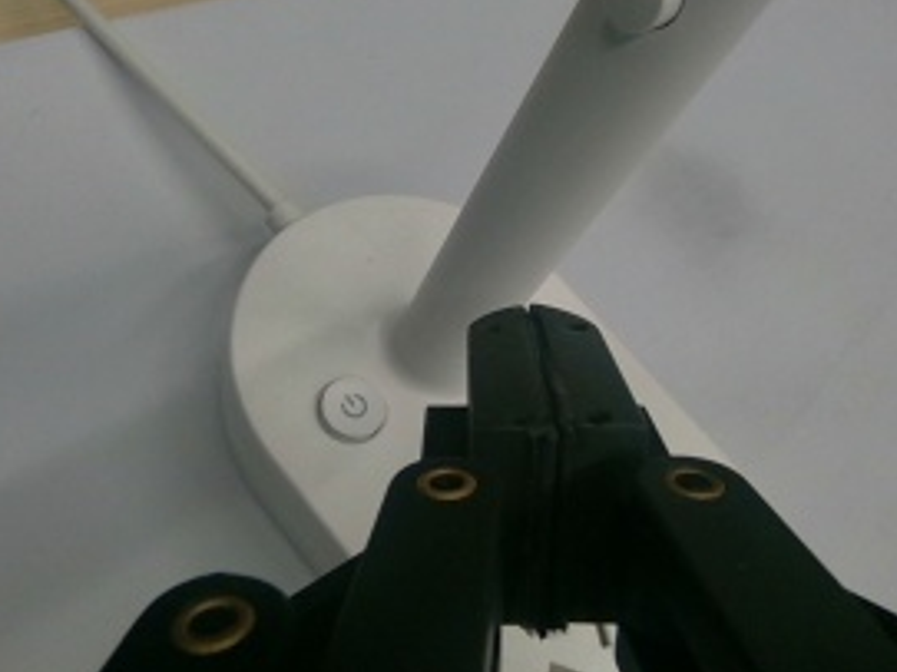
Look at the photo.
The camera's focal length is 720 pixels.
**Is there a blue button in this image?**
No

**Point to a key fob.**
Not found

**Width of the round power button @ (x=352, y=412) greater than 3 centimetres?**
No

